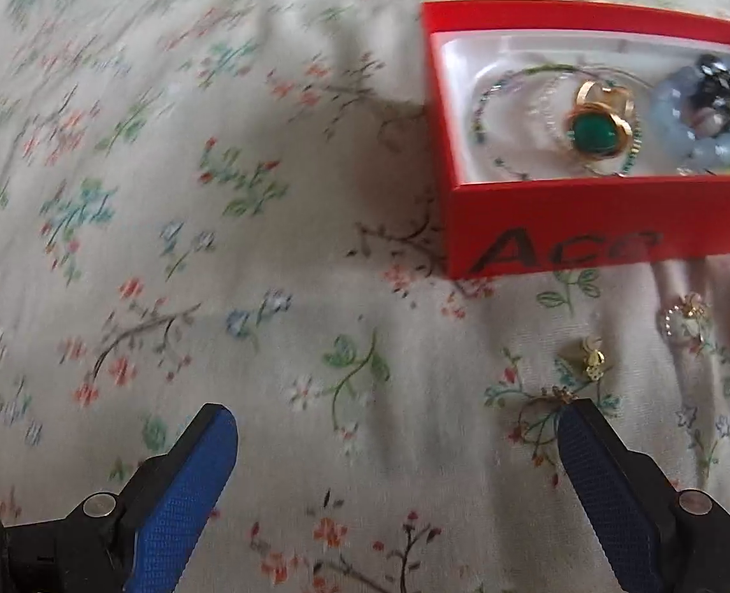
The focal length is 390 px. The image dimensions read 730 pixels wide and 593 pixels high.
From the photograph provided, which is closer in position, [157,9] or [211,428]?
[211,428]

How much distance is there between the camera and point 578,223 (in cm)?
13.3

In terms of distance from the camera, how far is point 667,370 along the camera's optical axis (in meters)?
0.14

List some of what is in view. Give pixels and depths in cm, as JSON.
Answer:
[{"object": "open red cardboard box", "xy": [643, 226], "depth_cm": 13.4}, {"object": "floral cotton bedsheet", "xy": [207, 162], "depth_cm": 19.2}]

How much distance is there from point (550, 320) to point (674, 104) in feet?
0.32

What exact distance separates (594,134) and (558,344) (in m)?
0.07

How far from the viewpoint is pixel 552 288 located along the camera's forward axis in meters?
0.16

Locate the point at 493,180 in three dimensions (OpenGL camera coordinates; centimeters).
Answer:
(4.0, 3.6, -13.8)

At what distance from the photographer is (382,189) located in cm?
18.0

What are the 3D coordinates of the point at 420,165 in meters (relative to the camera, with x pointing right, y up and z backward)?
(0.022, 0.054, -0.185)

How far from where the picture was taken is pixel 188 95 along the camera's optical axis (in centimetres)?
21.0

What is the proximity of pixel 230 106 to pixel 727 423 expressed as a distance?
0.843ft

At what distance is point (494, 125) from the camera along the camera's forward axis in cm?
15.2

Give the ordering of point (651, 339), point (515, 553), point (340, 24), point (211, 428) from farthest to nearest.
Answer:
point (340, 24) > point (651, 339) > point (515, 553) > point (211, 428)

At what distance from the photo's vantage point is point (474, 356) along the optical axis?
154 millimetres

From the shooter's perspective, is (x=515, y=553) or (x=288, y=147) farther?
(x=288, y=147)

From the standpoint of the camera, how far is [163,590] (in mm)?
66

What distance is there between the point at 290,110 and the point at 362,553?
0.18m
